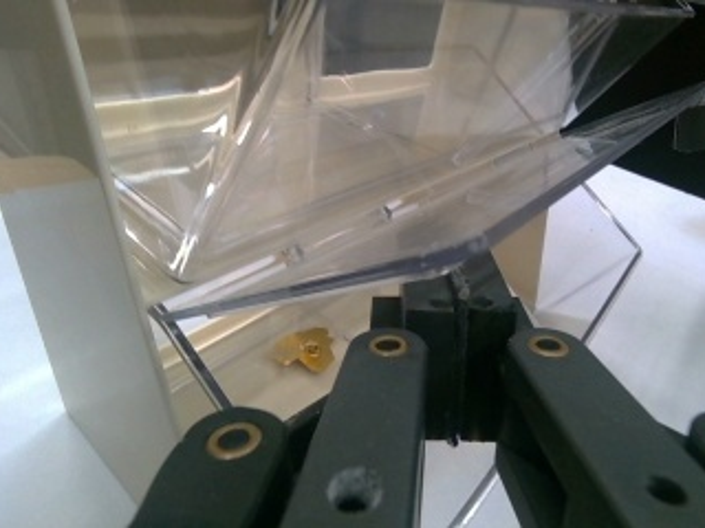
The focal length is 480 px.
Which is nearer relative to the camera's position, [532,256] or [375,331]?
[375,331]

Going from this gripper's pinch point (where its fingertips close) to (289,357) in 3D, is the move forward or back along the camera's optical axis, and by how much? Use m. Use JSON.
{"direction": "forward", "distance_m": 0.162}

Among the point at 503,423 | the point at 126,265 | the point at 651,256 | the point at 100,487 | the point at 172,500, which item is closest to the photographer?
the point at 172,500

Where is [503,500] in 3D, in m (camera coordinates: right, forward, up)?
(0.071, 0.219, -0.112)

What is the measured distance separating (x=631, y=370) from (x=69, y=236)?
0.320 metres

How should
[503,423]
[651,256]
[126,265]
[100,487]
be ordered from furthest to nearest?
[651,256] → [100,487] → [126,265] → [503,423]

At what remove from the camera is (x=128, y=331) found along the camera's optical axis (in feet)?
0.426

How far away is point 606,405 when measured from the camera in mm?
59

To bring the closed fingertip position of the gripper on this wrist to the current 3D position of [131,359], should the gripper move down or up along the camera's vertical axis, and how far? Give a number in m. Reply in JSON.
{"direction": "down", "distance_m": 0.020}

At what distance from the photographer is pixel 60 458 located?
21.6 centimetres

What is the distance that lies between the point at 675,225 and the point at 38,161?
0.573 m

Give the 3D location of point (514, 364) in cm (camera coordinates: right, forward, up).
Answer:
(2.5, 7.2, -1.5)

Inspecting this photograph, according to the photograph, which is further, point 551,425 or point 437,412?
point 437,412

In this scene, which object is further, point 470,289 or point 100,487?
point 100,487

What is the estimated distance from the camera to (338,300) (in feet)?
1.049

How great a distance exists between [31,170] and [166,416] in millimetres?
78

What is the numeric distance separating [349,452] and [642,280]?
424 millimetres

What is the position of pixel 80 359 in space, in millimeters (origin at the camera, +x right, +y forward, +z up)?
(-97, 178, -34)

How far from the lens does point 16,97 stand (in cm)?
12.5

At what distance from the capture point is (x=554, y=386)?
0.064 m

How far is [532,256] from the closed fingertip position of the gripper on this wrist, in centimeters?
24.2

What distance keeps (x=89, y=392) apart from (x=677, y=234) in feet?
1.776

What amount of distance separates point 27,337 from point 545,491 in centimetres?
28.7

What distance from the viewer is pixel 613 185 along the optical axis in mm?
577

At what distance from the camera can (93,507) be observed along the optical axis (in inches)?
7.92

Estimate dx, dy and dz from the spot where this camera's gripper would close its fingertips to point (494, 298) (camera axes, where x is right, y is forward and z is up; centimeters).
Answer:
(0.7, -2.5, 0.0)

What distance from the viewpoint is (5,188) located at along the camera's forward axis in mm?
163
